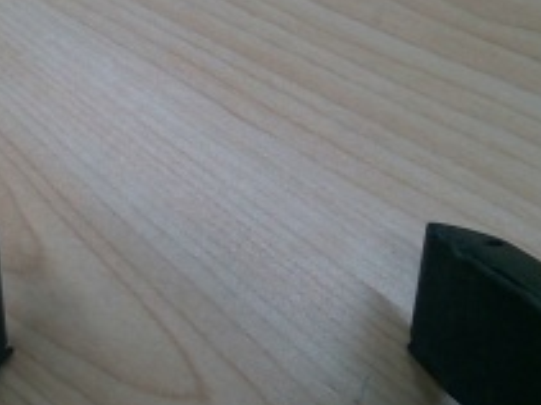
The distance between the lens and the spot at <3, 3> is 0.145 m.
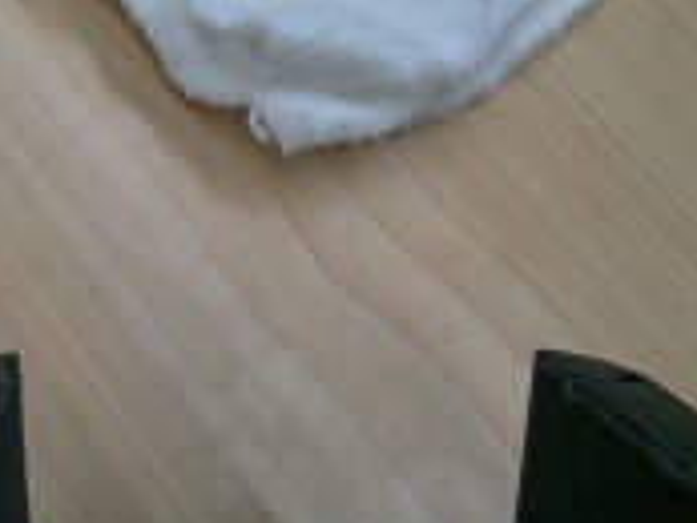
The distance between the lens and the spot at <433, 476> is 0.145 m.
